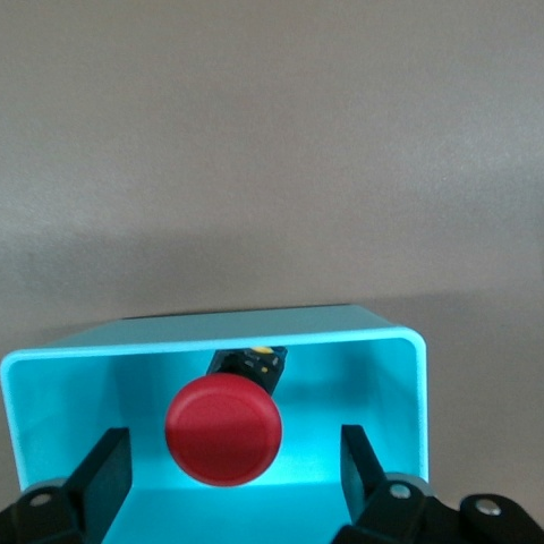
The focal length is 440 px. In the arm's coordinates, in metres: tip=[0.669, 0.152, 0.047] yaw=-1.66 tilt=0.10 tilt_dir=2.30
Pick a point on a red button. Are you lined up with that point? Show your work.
Red button: at (222, 432)
Where the gripper would land: (236, 442)
Offset right in the picture ≈ 0.000 m
Offset up in the picture ≈ 0.015 m
Picture right, in the arm's axes = (cos(yaw), sin(yaw)) = (cos(-1.66), sin(-1.66)) = (-0.089, -0.996)
Picture up, in the arm's axes = (-sin(yaw), cos(yaw)) = (0.996, -0.089)
Move = offset right × picture right + offset up × picture up = 0.000 × (-0.089, -0.996) + 0.015 × (0.996, -0.089) = (0.015, -0.001) m
Goal = tip + move = (0.669, 0.152) + (0.015, -0.001) = (0.684, 0.151) m
Length of the move = √(0.015² + (-0.001)²) = 0.015 m
Lined up (within 0.02 m)? 0.015 < 0.02, so yes
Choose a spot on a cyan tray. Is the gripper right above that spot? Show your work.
Cyan tray: at (402, 374)
Where the gripper would land: (236, 442)
Offset right in the picture ≈ 0.061 m
Offset up in the picture ≈ 0.027 m
Picture right, in the arm's axes = (cos(yaw), sin(yaw)) = (cos(-1.66), sin(-1.66)) = (-0.089, -0.996)
Picture up, in the arm's axes = (-sin(yaw), cos(yaw)) = (0.996, -0.089)
Move = offset right × picture right + offset up × picture up = 0.061 × (-0.089, -0.996) + 0.027 × (0.996, -0.089) = (0.021, -0.063) m
Goal = tip + move = (0.669, 0.152) + (0.021, -0.063) = (0.690, 0.089) m
Length of the move = √(0.021² + (-0.063)²) = 0.066 m
Lined up (within 0.02 m)? 0.066 ≥ 0.02, so no
